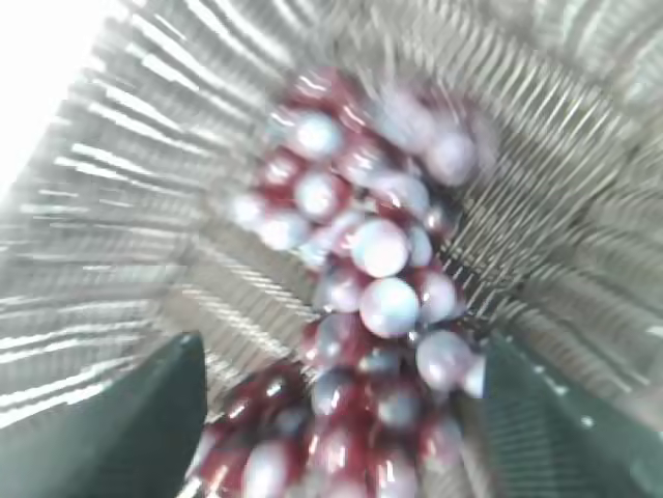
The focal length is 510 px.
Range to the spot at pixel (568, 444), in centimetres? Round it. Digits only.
8

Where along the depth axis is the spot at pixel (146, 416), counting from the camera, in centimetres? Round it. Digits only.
9

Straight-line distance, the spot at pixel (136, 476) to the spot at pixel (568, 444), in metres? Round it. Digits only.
0.07

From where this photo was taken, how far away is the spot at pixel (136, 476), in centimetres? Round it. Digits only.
9

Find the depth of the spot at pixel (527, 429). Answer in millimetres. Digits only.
96

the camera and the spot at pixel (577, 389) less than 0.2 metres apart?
Yes.

